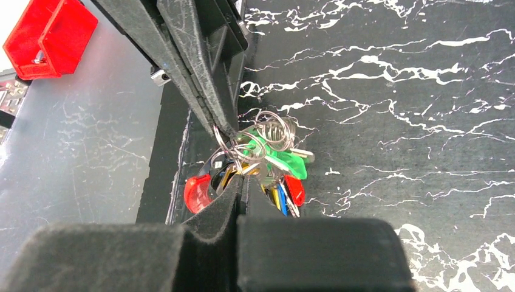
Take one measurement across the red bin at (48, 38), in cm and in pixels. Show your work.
True size ≈ 14.9 cm
Edge pixels: (18, 20), (80, 57)
Size in pixels = √((80 - 18)² + (57 - 20)²) = 72 px
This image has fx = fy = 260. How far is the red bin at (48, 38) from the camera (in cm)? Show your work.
Distance = focal length × true size / size in pixels = 260 × 14.9 / 72 = 53.8 cm
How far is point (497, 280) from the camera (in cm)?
22.3
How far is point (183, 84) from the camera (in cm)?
13.7
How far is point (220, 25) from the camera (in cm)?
16.8
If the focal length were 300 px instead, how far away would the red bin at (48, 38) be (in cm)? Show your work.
Distance = focal length × true size / size in pixels = 300 × 14.9 / 72 = 62.1 cm
